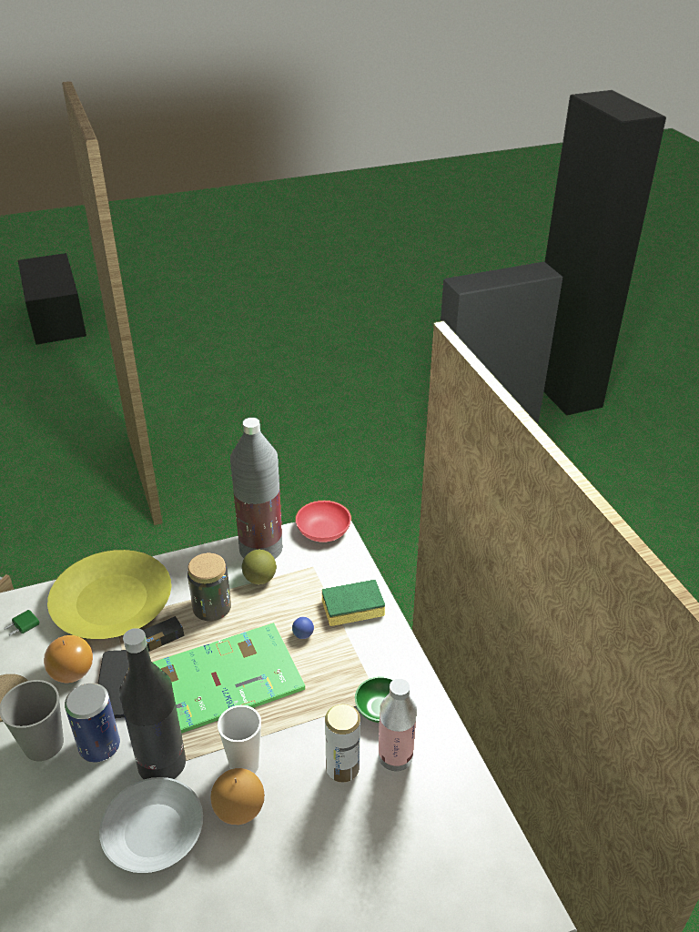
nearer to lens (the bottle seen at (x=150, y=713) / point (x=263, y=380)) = The bottle seen at (x=150, y=713).
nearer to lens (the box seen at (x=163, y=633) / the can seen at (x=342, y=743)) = The can.
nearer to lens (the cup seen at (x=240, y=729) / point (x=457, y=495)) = The cup seen at (x=240, y=729).
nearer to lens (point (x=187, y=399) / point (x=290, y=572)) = Point (x=290, y=572).
